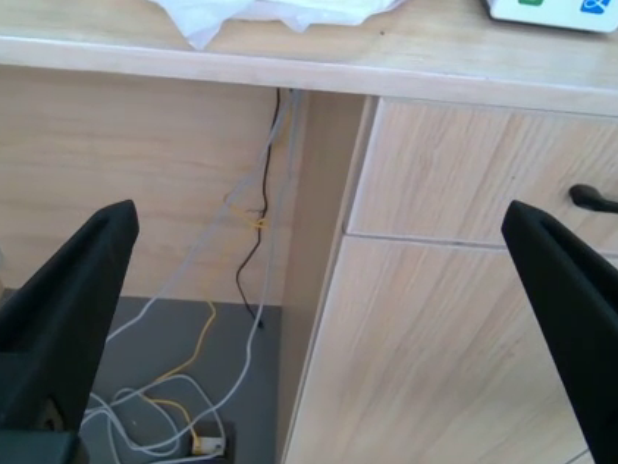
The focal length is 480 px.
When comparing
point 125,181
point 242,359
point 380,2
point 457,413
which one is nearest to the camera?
point 380,2

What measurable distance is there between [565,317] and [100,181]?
1.053 metres

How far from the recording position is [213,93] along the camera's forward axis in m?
0.881

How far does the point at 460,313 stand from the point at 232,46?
1.147ft

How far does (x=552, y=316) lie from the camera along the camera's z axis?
11.5cm

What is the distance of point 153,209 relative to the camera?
108.2 cm

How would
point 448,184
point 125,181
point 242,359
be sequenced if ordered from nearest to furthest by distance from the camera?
1. point 448,184
2. point 125,181
3. point 242,359

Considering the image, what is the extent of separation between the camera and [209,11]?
0.294 metres

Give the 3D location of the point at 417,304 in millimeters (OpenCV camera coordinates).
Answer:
(108, 73, 507)

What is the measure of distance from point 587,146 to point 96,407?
110.6 cm

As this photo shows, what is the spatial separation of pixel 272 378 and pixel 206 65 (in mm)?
990

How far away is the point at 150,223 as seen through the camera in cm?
111.7

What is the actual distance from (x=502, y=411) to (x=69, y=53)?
65.3cm

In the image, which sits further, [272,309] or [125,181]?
[272,309]

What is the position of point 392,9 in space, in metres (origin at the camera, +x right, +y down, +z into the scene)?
(0.064, -0.173, 0.392)

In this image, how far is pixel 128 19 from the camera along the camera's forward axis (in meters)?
0.335

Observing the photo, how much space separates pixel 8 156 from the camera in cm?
98.4

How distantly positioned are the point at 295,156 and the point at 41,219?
0.609m

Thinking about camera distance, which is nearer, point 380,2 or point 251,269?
point 380,2

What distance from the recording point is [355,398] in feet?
2.154

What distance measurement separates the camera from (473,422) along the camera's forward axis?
703mm

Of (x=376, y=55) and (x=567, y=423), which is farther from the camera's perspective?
(x=567, y=423)

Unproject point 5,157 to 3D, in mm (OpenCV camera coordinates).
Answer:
(-617, -150, 988)
